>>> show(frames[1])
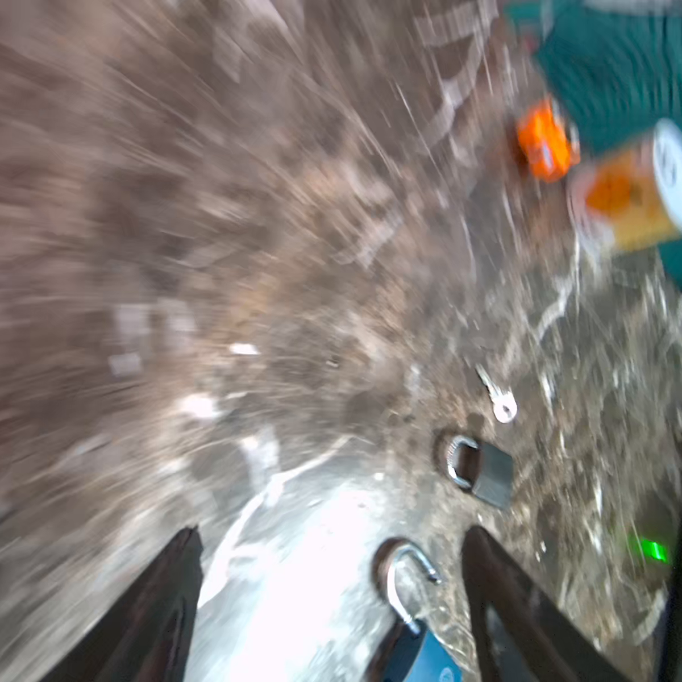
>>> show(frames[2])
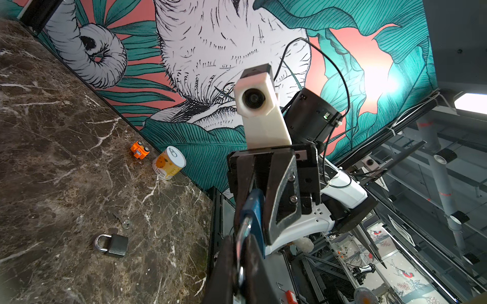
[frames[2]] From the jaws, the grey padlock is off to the left as seen in the photo.
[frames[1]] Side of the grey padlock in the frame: right.
